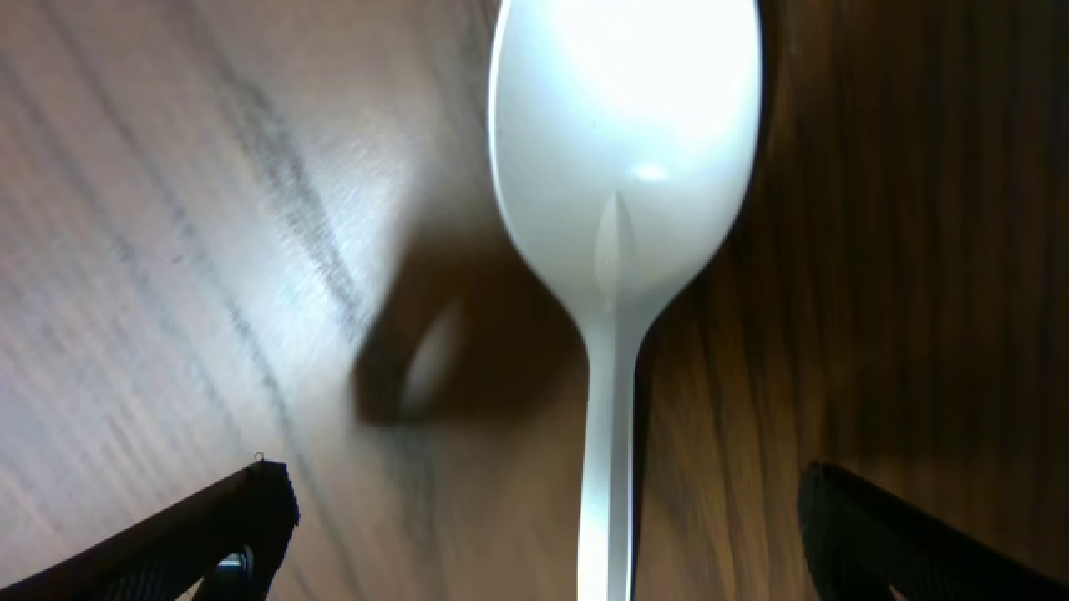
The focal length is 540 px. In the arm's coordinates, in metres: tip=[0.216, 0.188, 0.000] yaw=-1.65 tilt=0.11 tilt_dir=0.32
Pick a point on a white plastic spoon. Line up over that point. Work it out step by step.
White plastic spoon: at (627, 152)
Where the gripper would land: (537, 442)
Gap right in the image ≈ 0.013 m
Gap up in the image ≈ 0.058 m
Image right, in the arm's axes = (cos(yaw), sin(yaw)) = (cos(-1.65), sin(-1.65)) = (-0.079, -0.997)
Image up, in the arm's axes = (-sin(yaw), cos(yaw)) = (0.997, -0.079)
Move = gap right * image right + gap up * image up = 0.013 * (-0.079, -0.997) + 0.058 * (0.997, -0.079) = (0.057, -0.018) m
New position = tip + move = (0.216, 0.188) + (0.057, -0.018) = (0.273, 0.170) m
Length of the move = sqrt(0.057^2 + (-0.018)^2) = 0.060 m
Lined up before moving (within 0.02 m)? 0.060 >= 0.02, so no
